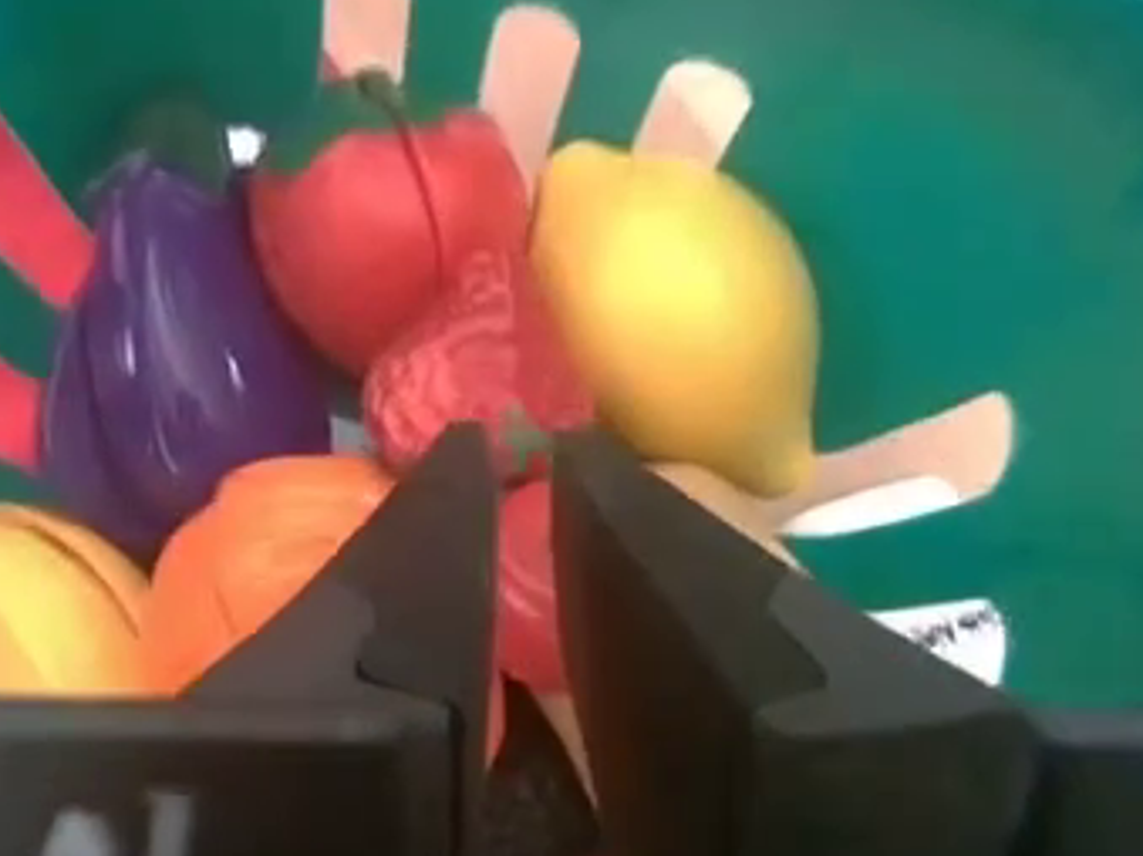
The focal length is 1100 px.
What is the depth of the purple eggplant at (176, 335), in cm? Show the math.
Physical size: about 3.5 cm
Opposite edges: (42, 404), (265, 290)
Size in pixels = sqrt((265 - 42)^2 + (404 - 290)^2) = 250 px
Depth = focal length * physical size / size in pixels = 1100 * 3.5 / 250 = 15.4 cm
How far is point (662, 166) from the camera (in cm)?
16.4
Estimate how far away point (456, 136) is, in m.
0.154
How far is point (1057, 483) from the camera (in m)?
0.121
